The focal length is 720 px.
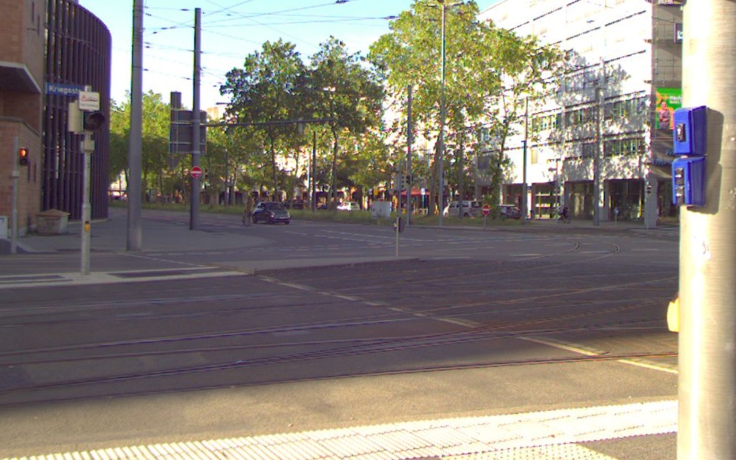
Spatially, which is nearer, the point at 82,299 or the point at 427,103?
the point at 82,299

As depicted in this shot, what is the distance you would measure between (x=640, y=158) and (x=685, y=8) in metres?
60.9

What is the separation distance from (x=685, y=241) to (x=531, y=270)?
12.8 m

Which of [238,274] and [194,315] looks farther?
[238,274]

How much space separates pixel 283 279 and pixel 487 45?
146ft

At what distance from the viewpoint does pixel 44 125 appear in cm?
3613

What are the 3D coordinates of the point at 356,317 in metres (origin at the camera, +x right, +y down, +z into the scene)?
(-0.16, 1.05, 9.15)

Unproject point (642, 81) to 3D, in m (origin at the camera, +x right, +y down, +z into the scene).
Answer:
(22.99, -11.98, 60.98)

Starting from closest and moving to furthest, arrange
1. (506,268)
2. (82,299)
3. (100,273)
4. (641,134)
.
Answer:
(82,299)
(100,273)
(506,268)
(641,134)

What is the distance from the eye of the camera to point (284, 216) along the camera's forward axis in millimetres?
48915

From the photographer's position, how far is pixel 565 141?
71383mm

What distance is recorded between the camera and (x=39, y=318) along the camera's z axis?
850 centimetres

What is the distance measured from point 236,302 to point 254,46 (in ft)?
188

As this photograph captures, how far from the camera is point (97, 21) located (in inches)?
1666

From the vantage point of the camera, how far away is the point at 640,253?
21.5 m

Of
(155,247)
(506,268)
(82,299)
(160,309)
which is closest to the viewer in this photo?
(160,309)

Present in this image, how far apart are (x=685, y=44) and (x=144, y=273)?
1188 cm

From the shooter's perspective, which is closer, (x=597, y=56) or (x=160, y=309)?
(x=160, y=309)

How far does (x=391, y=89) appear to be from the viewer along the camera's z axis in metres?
65.0

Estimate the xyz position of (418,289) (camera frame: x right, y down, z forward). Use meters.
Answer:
(0.83, 0.94, 12.07)

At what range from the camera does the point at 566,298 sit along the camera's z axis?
11302 millimetres

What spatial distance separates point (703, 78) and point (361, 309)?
23.2 ft

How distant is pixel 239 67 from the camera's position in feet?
210
